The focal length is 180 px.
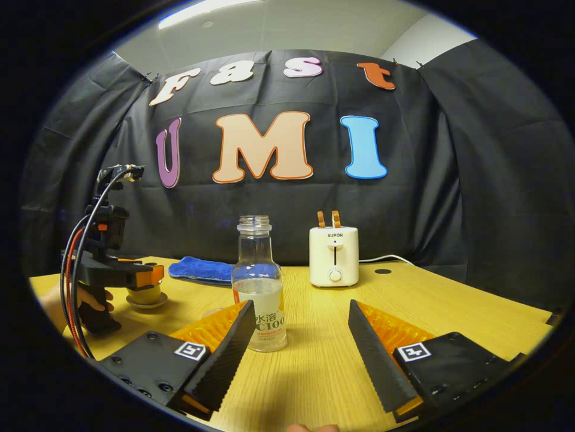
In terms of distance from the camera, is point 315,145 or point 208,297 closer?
point 208,297

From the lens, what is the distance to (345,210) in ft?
2.018

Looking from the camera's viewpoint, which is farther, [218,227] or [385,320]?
[218,227]

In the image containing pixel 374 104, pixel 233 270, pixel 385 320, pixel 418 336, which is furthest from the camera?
pixel 374 104

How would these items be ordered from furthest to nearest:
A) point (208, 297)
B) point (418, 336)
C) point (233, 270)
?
1. point (208, 297)
2. point (233, 270)
3. point (418, 336)

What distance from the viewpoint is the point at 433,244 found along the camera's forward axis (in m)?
0.557

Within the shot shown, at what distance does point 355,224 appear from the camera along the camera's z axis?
2.027 feet

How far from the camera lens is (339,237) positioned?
1.444 feet

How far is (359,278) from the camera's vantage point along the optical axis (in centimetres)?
48.3

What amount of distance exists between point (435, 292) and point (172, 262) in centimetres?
94.7

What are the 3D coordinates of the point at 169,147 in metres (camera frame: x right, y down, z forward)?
(-0.557, -0.374, 0.625)

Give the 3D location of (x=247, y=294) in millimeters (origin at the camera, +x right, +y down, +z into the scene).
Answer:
(-47, 96, 178)

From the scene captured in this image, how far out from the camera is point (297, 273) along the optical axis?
1.869ft

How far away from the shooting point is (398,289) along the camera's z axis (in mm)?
362

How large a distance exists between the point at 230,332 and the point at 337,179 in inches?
23.76

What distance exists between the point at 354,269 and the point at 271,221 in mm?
338

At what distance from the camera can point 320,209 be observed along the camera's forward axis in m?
0.622

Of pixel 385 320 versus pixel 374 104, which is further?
pixel 374 104

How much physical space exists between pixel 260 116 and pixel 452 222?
0.912 meters

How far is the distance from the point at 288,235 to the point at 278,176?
23.5 cm

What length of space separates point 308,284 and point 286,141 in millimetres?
535

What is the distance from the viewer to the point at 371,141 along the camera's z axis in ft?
1.876

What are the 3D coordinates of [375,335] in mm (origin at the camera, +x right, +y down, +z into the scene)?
(50, 79, 73)
